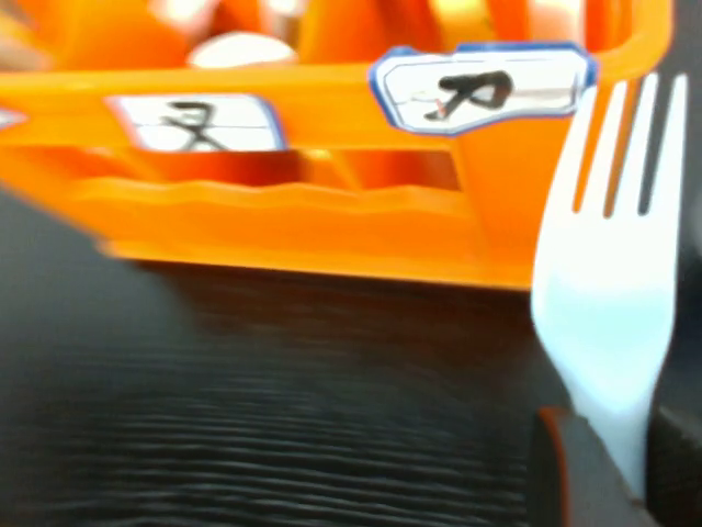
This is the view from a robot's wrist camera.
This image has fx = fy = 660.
what depth is point (668, 486) at
A. 443 mm
B. 108 mm
C. 898 mm
D. 219 mm
B
Does point (97, 482) sit beyond the 700 mm mark from the camera?
A. Yes
B. No
B
I want to know how far point (329, 440) is from the camera.
A. 143 mm
B. 266 mm
B
What's the camera's distance to point (342, 500)?
A. 119 mm
B. 259 mm
B
dist point (97, 482) to point (695, 132)?
A. 143 mm
B. 289 mm
C. 71 mm
B
Report the depth value at point (695, 132).
A. 158 mm
B. 49 mm
C. 284 mm
D. 88 mm
C
Point (407, 512) — depth?
A. 255 mm
B. 417 mm
C. 682 mm
A
does point (414, 287) exceed 500 mm in distance from the camera
A. Yes
B. No
B
